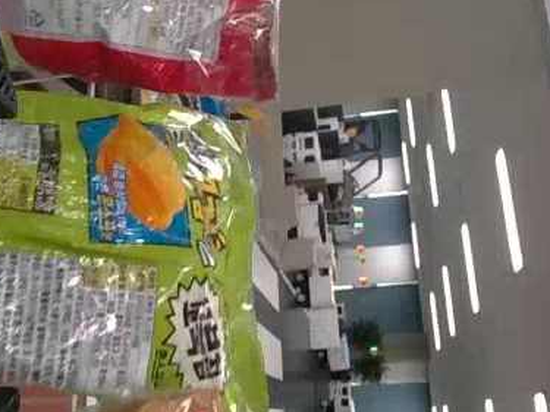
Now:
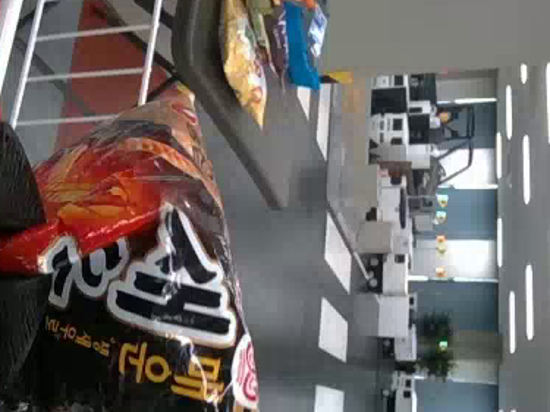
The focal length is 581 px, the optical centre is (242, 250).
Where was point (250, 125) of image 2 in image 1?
hidden
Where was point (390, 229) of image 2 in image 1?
[312, 244]
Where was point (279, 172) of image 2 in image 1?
hidden
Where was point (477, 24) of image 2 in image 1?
[375, 59]
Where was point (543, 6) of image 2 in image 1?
[432, 41]
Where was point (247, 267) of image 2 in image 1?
hidden
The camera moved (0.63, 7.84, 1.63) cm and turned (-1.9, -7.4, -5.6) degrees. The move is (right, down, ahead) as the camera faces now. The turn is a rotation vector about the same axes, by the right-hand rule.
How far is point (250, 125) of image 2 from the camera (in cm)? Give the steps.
Same point in image 1: hidden, so can't triangulate
Estimated depth ≈ 125.7 cm
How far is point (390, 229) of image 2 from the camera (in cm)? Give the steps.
Same point in image 1: (312, 244)
Lens distortion: small
With the camera's turn undone = (312, 244) rotated by (1.9, 7.4, 5.6) degrees = (391, 235)
Parallax in y = 235 − 229 = 6 px, too small to triangulate
Estimated depth ≈ 676.8 cm
